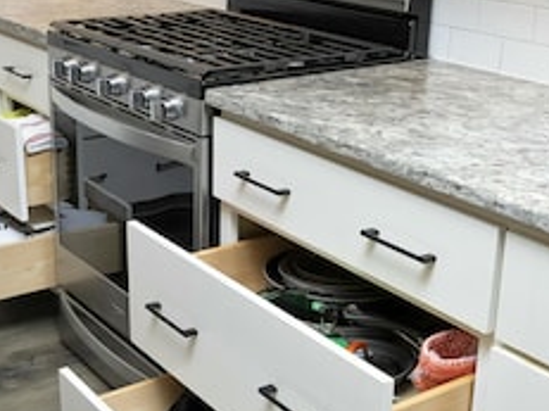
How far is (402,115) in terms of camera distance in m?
1.72

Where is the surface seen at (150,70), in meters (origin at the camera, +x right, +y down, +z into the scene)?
(-0.25, -0.28, 2.02)

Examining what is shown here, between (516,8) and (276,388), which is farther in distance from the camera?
(516,8)

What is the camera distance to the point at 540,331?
4.40 ft

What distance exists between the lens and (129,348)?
7.44ft

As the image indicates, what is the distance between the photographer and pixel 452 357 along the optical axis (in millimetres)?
1577

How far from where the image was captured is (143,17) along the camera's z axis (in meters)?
2.54

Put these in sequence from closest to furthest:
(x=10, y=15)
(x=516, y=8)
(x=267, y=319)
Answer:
(x=267, y=319) → (x=516, y=8) → (x=10, y=15)

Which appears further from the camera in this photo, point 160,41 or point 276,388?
point 160,41

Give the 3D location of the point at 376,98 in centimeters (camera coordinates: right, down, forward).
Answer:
(19, -20, 184)

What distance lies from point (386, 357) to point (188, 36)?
36.9 inches

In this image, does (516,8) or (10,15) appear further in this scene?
(10,15)

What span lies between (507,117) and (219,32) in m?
0.86

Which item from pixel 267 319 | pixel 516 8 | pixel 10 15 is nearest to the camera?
pixel 267 319

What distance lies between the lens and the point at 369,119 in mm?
1681

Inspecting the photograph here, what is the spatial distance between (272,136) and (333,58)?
1.26 ft

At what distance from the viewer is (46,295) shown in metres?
2.95

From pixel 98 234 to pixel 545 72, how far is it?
1.06 m

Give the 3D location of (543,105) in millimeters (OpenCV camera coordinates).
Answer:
(490, -183, 1839)

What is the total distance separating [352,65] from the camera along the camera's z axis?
6.85ft

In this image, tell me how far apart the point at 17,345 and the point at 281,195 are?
121 cm

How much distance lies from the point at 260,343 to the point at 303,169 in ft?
1.06

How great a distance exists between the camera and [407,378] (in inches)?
65.3
